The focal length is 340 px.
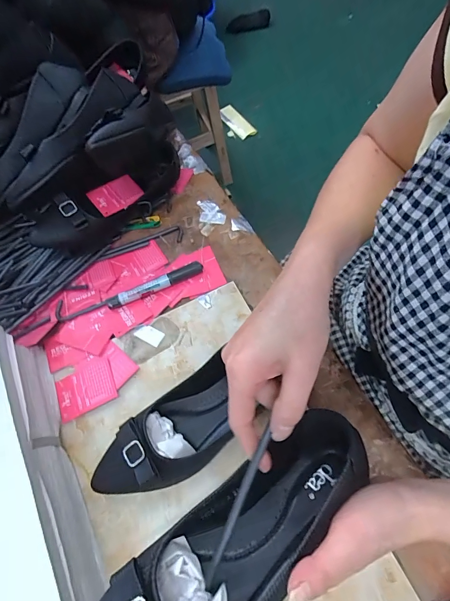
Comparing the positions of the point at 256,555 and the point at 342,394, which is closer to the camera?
the point at 256,555

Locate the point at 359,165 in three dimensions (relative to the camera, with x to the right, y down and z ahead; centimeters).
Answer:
(13.1, -13.1, 33.3)

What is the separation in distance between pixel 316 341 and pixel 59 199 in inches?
15.46

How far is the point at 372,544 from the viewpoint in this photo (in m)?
0.221

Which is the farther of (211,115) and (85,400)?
(211,115)

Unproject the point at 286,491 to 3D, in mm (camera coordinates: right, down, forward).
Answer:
(51, 158, 282)

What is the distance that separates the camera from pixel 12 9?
47.2cm

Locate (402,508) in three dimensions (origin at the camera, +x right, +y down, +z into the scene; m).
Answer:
(0.124, 0.144, 0.237)

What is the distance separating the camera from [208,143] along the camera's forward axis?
1.368m

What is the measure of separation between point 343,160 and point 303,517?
1.077ft

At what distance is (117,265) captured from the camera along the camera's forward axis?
50.6 cm

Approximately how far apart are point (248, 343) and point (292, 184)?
2059mm

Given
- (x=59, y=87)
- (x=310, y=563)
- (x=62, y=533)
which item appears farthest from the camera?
(x=59, y=87)

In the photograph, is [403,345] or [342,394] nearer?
[403,345]

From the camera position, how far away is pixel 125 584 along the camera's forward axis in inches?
8.59

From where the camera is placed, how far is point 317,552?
0.702 feet

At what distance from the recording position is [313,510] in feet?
0.874

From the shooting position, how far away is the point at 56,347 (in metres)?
0.453

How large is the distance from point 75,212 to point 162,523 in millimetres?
387

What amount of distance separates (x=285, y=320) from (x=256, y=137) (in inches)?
68.92

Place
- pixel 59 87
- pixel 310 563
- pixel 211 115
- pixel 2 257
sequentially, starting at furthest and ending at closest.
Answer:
pixel 211 115
pixel 2 257
pixel 59 87
pixel 310 563

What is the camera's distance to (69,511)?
343mm

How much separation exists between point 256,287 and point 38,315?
0.312 metres
